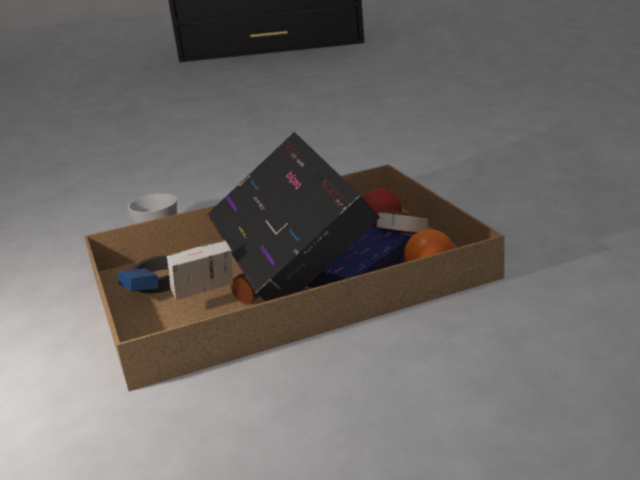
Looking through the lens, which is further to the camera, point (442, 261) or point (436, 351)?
point (442, 261)

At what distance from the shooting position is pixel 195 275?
3.769 feet

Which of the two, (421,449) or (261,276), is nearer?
(421,449)

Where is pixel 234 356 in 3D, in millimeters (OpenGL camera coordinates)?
(-121, -165, -1068)

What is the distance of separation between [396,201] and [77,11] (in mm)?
3605

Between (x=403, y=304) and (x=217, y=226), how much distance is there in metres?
0.34

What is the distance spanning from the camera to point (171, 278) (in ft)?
3.77

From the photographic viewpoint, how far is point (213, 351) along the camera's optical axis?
1.05m

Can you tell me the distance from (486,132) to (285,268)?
3.128ft

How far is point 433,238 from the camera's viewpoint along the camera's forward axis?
1180 millimetres

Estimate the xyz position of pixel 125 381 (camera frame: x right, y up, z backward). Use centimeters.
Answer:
(-27.0, -19.6, -104.7)

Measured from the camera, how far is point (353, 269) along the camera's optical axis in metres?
1.19

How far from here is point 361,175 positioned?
58.88 inches

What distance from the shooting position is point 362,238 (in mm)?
1293

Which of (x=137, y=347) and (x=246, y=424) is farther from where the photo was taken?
(x=137, y=347)

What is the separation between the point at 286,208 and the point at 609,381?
525 millimetres

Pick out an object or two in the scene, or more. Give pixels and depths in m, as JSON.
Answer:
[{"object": "block", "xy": [138, 279], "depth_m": 1.197}]

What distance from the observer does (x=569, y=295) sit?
1.14 meters
